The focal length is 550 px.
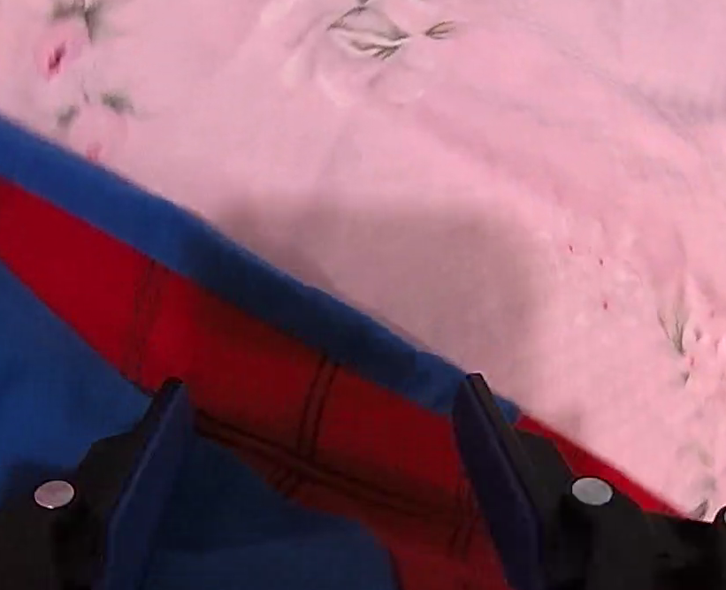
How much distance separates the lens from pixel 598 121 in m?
0.19

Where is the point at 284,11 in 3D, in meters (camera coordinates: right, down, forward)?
(-0.026, -0.096, 0.165)

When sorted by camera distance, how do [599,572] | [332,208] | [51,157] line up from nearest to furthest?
[599,572] < [51,157] < [332,208]

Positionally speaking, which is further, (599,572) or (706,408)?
(706,408)

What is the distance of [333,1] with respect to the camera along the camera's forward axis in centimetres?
17.1

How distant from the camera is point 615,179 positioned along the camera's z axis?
18.7cm

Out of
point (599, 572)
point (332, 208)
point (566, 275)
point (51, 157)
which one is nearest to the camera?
point (599, 572)

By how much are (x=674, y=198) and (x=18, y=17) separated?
0.25 m

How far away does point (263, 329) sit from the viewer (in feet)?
0.43

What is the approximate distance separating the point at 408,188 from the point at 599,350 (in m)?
0.09

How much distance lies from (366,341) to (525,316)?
6.0 cm

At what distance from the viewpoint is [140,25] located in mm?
151

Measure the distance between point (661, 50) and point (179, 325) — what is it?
260 millimetres

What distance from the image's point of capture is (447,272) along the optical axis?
164 millimetres

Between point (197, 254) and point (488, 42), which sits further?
point (488, 42)

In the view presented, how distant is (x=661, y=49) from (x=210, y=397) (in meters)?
0.26

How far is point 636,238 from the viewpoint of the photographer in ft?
0.61

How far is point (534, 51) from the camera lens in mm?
192

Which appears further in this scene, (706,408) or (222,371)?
(706,408)

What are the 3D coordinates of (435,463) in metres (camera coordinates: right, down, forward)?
(0.019, 0.044, 0.135)

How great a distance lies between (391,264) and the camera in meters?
0.16

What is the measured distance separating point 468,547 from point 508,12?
193mm

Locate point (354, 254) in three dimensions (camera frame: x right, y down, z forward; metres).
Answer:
(-0.003, -0.012, 0.156)
